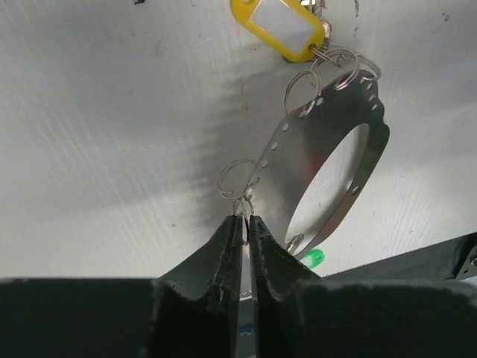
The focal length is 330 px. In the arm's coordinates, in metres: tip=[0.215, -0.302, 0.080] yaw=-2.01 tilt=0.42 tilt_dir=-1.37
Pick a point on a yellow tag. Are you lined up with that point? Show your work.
Yellow tag: at (278, 20)
Going straight down, the gripper lands at: (216, 163)
Error right in the image: about 0.031 m
Error up in the image: about 0.075 m
Image right, in the arm's axes = (cos(yaw), sin(yaw)) = (cos(-2.01), sin(-2.01)) = (-0.425, -0.905)
Image up, in the arm's axes = (-sin(yaw), cos(yaw)) = (0.905, -0.425)
Move = error right * image right + error up * image up = 0.031 * (-0.425, -0.905) + 0.075 * (0.905, -0.425) = (0.055, -0.060) m
New position = tip + move = (0.215, -0.302) + (0.055, -0.060) = (0.270, -0.362) m
Distance to move = sqrt(0.055^2 + (-0.060)^2) = 0.081 m
Lined up (within 0.02 m)? 0.081 >= 0.02, so no
